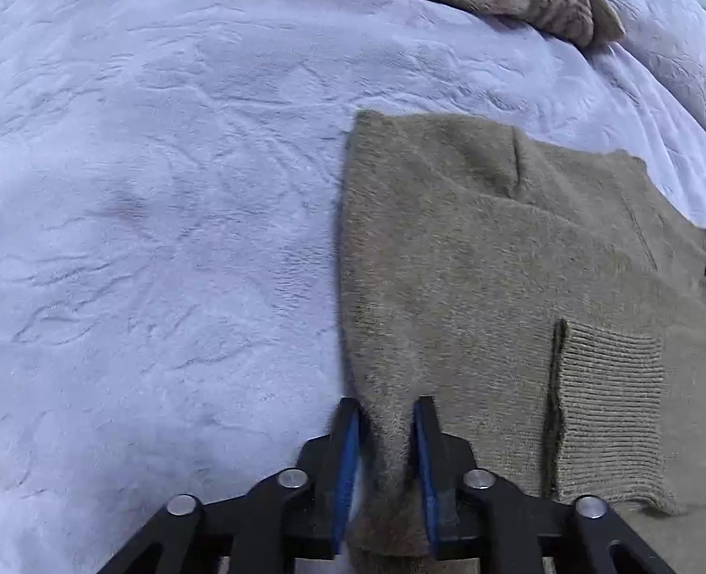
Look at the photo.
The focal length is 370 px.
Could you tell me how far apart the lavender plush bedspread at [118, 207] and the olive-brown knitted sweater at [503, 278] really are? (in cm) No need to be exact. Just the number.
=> 15
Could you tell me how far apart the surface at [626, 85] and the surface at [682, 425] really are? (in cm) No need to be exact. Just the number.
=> 33
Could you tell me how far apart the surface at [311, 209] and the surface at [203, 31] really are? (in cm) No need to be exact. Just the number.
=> 12
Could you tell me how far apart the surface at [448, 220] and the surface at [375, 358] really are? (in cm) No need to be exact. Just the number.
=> 6
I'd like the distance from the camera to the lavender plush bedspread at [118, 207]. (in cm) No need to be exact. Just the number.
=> 11
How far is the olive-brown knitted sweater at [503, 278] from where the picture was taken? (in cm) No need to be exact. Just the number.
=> 14
